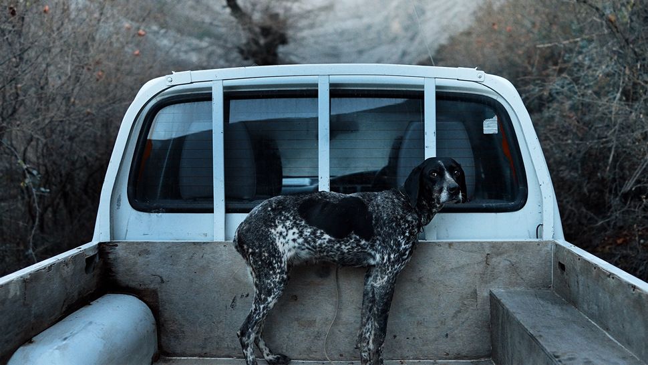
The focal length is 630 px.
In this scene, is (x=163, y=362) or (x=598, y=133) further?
(x=598, y=133)

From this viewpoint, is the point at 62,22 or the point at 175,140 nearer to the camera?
the point at 175,140

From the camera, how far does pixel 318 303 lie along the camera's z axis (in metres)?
3.44

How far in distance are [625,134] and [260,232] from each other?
4238mm

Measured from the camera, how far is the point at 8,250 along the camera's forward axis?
6.60 m

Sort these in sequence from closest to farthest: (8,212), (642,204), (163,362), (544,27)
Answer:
1. (163,362)
2. (642,204)
3. (8,212)
4. (544,27)

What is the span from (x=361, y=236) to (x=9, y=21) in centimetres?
471

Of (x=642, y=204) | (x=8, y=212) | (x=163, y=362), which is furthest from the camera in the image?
(x=8, y=212)

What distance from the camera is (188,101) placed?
3.72m

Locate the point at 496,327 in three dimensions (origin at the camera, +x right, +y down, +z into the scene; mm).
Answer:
(911, 763, 3299)

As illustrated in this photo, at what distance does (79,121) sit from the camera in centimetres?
754

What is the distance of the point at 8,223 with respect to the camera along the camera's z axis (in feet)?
22.6

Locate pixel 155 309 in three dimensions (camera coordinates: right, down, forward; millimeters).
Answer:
(-935, 701, 3465)

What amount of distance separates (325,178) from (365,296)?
2.31 feet

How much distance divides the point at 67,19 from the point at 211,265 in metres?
5.21

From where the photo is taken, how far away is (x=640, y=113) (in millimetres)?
5891

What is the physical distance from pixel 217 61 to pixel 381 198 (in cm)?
1337

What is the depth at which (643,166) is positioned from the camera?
5594 millimetres

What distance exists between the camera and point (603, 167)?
699cm

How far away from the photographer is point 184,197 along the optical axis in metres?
3.67

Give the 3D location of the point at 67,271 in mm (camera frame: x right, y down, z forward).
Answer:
(-1274, 442, 3102)

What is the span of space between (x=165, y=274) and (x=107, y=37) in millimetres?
5941

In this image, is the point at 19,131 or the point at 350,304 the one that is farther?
the point at 19,131
